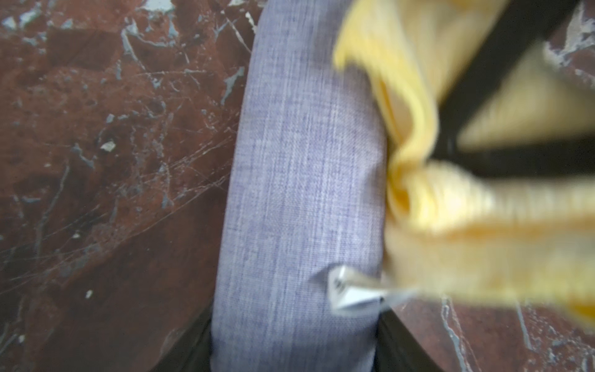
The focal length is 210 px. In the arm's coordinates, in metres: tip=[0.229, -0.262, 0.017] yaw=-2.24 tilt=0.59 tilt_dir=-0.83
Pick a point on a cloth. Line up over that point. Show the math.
Cloth: at (304, 213)
Going straight down, the gripper lands at: (295, 294)
Error right in the picture ≈ -0.001 m
Error up in the picture ≈ 0.039 m
Picture right, in the arm's axes = (cos(yaw), sin(yaw)) = (cos(-2.24), sin(-2.24)) = (-0.620, -0.784)
Picture up, in the arm's axes = (-sin(yaw), cos(yaw)) = (0.784, -0.620)
Move = error right · picture right + error up · picture up = -0.001 · (-0.620, -0.784) + 0.039 · (0.784, -0.620) = (0.031, -0.023) m
Goal = tip + move = (0.229, -0.262) + (0.031, -0.023) = (0.260, -0.285) m
Distance to move = √(0.031² + (-0.023)²) = 0.039 m
Lined up before the move (within 0.02 m)? 0.039 ≥ 0.02, so no
